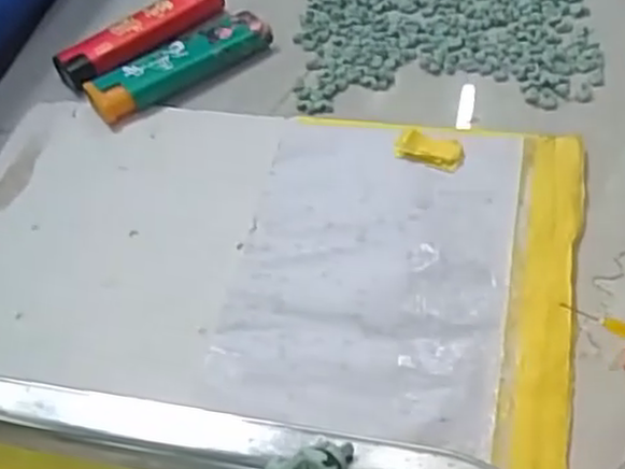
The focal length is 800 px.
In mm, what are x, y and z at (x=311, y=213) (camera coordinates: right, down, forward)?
(0, -7, 278)

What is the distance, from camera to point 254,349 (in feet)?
0.806

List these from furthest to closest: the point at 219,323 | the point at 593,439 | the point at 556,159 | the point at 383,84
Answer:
the point at 383,84 → the point at 556,159 → the point at 219,323 → the point at 593,439

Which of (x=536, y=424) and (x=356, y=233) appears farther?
(x=356, y=233)

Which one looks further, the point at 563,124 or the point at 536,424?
the point at 563,124

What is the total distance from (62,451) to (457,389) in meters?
0.113

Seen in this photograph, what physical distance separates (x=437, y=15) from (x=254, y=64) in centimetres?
8.3

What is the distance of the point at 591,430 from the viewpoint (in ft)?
0.729

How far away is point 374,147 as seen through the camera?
0.965ft

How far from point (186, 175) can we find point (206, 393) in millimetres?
94

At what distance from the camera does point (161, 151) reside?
1.015ft

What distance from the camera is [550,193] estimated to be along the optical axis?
10.76 inches

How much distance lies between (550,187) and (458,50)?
8.5 cm

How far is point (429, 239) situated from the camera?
0.265m

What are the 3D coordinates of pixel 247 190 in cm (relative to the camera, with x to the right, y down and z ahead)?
(-2.3, -1.6, 29.0)

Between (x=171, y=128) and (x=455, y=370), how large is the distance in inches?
6.02

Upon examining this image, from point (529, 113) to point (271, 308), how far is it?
130 mm

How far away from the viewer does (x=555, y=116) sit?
0.303 meters

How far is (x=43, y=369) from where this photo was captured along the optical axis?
24.9 centimetres

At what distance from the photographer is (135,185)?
0.298m

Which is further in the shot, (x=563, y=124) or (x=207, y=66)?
(x=207, y=66)

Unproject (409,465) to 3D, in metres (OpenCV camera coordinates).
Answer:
(0.025, 0.059, 0.203)

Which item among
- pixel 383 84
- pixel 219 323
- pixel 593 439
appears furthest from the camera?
pixel 383 84
